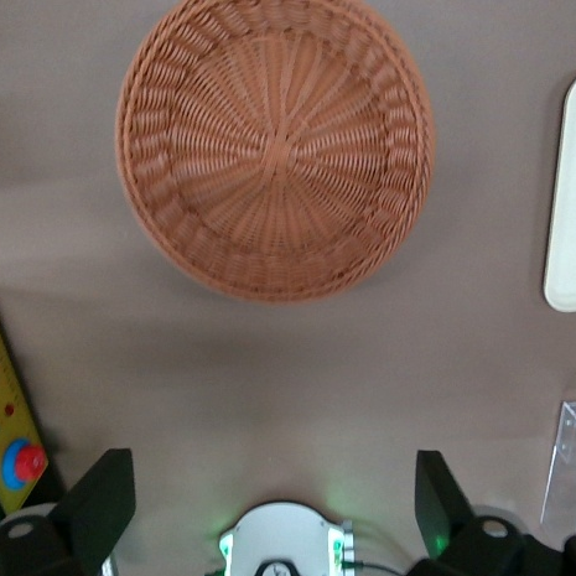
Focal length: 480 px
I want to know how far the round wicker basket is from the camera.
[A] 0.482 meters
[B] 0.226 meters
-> A
